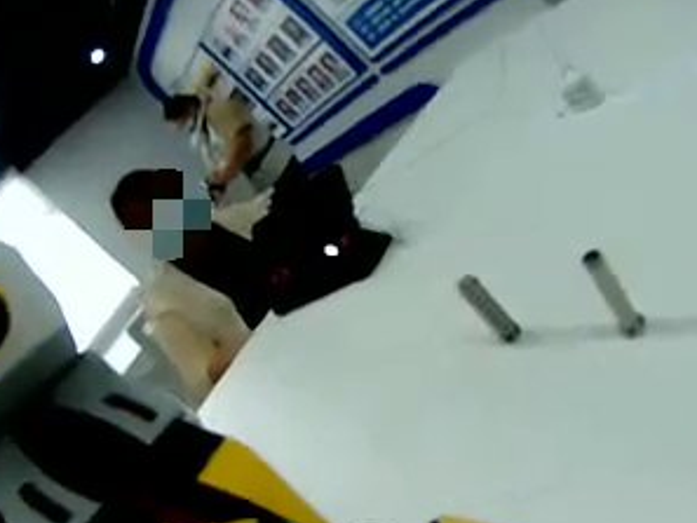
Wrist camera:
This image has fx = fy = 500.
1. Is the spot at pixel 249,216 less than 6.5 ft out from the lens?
yes
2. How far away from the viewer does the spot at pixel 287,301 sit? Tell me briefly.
The depth of the spot at pixel 287,301 is 2.4 ft.
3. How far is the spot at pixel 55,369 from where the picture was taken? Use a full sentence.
The image puts the spot at pixel 55,369 at a depth of 0.5 ft.
